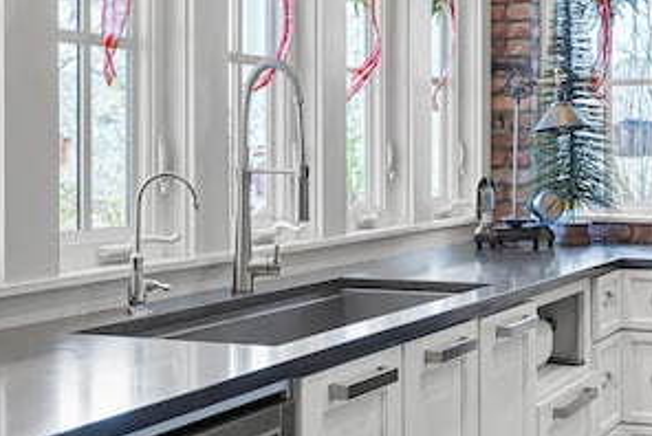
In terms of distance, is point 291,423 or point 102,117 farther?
point 102,117

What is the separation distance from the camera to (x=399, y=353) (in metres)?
2.59

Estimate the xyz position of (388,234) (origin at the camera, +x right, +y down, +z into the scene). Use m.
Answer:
(0.20, 0.05, 4.17)

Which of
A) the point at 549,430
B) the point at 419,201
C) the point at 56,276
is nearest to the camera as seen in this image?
the point at 56,276

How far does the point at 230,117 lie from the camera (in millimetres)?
3386

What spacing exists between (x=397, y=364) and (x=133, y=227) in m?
0.81

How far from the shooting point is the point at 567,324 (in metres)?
3.80

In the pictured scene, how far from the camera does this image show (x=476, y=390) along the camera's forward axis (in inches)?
117

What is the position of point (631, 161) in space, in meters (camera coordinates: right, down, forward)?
(1.19, -0.22, 4.95)

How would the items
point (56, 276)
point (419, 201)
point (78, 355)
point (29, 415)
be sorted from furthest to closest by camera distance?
point (419, 201) → point (56, 276) → point (78, 355) → point (29, 415)

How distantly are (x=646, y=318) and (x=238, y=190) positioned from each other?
1655 millimetres

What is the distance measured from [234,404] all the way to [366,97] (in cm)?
233

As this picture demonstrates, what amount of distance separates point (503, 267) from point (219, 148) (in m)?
0.99

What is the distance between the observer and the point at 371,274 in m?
3.51

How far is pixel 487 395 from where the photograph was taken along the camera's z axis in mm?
3042

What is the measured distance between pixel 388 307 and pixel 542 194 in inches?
59.8

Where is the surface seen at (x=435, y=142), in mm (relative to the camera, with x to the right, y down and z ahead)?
(408, -284, 4799)

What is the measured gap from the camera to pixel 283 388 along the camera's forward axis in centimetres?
218

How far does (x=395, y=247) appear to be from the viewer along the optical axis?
14.0 feet

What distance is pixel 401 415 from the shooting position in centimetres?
261

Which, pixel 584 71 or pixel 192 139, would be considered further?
pixel 584 71

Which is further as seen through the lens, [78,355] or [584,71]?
[584,71]

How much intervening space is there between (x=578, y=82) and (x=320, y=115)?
144 cm
